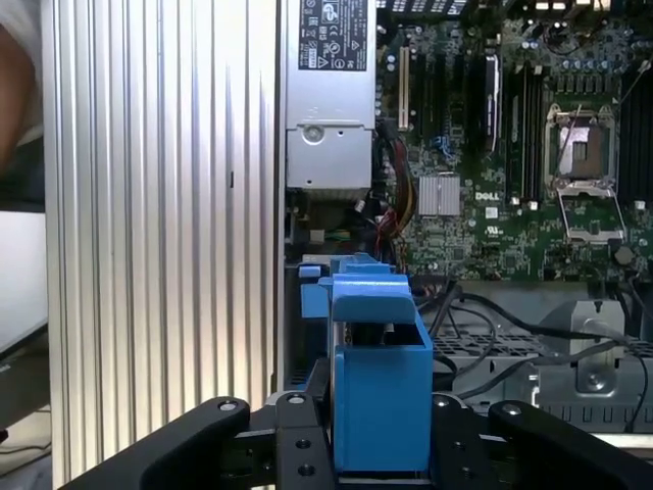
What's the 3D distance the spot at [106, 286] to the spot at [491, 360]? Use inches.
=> about 16.3 in
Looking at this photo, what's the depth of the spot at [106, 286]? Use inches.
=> about 17.8 in
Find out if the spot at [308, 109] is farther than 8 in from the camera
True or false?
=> true
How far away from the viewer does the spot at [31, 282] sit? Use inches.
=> about 21.7 in
